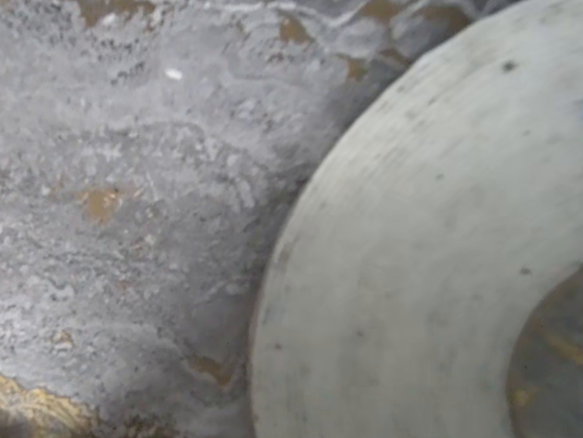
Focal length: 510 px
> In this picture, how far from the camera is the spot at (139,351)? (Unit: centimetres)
10.1 centimetres
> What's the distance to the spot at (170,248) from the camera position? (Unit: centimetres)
10.4 centimetres
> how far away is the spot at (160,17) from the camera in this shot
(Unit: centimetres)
10.7 centimetres
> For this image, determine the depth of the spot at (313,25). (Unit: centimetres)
11.1 centimetres
